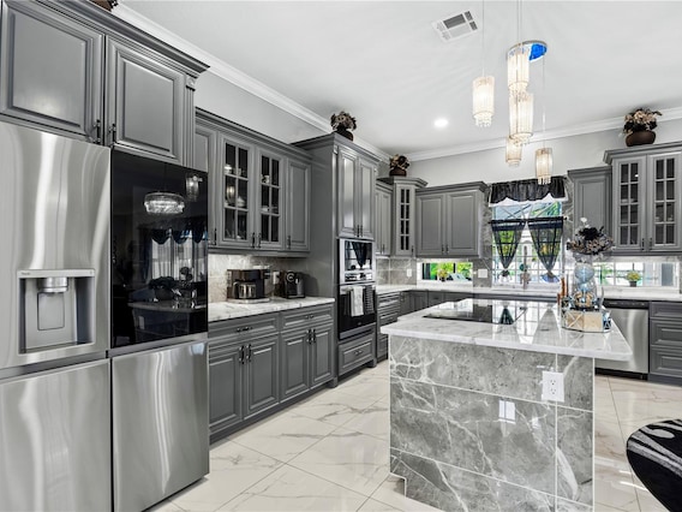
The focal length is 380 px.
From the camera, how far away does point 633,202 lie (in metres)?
4.44

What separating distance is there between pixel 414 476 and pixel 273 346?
1568mm

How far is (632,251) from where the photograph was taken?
4451mm

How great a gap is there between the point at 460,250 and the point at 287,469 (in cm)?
413

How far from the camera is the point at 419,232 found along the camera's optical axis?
19.6ft

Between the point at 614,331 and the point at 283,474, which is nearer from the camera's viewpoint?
the point at 614,331

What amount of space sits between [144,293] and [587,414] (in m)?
2.20

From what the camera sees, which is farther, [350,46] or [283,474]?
[350,46]

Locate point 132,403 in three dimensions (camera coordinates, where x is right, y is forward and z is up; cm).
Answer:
(-106, 193, -75)

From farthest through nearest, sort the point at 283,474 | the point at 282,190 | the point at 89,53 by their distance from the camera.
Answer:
the point at 282,190, the point at 283,474, the point at 89,53

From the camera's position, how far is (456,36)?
3.03m

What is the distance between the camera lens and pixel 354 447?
2702 mm

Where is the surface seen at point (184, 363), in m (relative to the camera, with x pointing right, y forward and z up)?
(-0.90, 2.17, -0.62)

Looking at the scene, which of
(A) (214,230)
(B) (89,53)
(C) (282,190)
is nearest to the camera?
(B) (89,53)

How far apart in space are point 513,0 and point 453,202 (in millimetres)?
3314

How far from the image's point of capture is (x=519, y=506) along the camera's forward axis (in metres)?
1.82

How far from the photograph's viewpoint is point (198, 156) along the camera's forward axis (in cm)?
302

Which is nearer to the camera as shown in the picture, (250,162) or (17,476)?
(17,476)

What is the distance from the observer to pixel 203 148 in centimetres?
304

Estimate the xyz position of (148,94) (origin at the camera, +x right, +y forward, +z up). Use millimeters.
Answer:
(-1117, 2193, 936)

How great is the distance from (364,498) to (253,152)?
2882mm

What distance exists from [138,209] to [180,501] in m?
1.64

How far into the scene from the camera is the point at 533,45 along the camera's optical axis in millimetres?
3088
